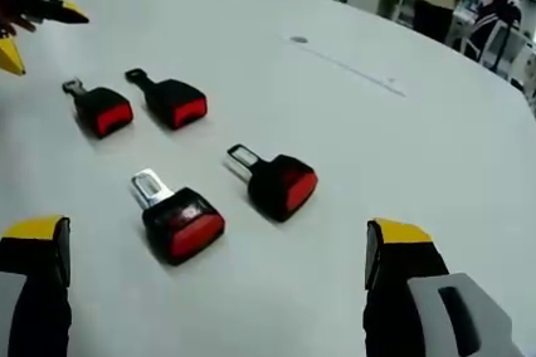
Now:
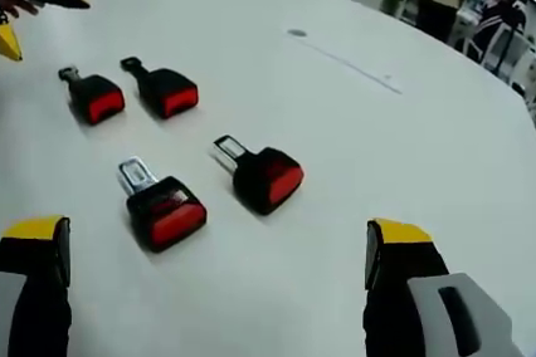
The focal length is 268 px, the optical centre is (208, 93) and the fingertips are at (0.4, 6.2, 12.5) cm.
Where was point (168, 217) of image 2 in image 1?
[186, 229]
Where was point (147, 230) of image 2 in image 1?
[165, 244]
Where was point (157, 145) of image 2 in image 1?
[168, 156]
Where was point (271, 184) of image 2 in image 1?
[287, 191]
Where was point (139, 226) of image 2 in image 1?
[156, 240]
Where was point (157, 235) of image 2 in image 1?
[176, 248]
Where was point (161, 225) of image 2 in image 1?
[180, 238]
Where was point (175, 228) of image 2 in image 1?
[194, 240]
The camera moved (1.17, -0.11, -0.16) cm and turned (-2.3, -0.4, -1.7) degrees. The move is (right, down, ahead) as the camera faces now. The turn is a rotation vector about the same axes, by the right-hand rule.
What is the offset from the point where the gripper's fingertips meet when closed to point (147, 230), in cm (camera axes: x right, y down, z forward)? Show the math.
In image 1: (165, 244)
Lens distortion: significant, but it mostly cancels in the depth
With the camera's turn undone = (165, 244) rotated by (2.3, 0.4, 1.7) degrees = (164, 229)
Shift in x = 164 − 147 = 17 px
Pixels from centre = 164 − 208 = -44 px
Depth = (focal length × move right − pixels from centre × move ahead) ÷ shift = (268 × 1.17 − (-44) × (-0.16)) ÷ 17 = (313.56 − 7.04) ÷ 17 = 306.52 ÷ 17 = 18.0 cm
Right of the camera ≈ -4.6 cm
Down from the camera ≈ 10.4 cm
Offset = (right, down, depth) − fingertips = (-4.6, 10.4, 18.0) − (0.4, 6.2, 12.5) = (-5.0, 4.2, 5.5) cm
Is that point where the fingertips would close? no
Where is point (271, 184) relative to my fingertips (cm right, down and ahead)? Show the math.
In image 1: (287, 191)
Lens distortion: too large to triangulate
Depth by eye ≈ 20.3 cm
Right of the camera ≈ 5.0 cm
Down from the camera ≈ 7.3 cm
Offset = (right, down, depth) − fingertips = (5.0, 7.3, 20.3) − (0.4, 6.2, 12.5) = (4.6, 1.1, 7.8) cm
Is that point where the fingertips would close? no
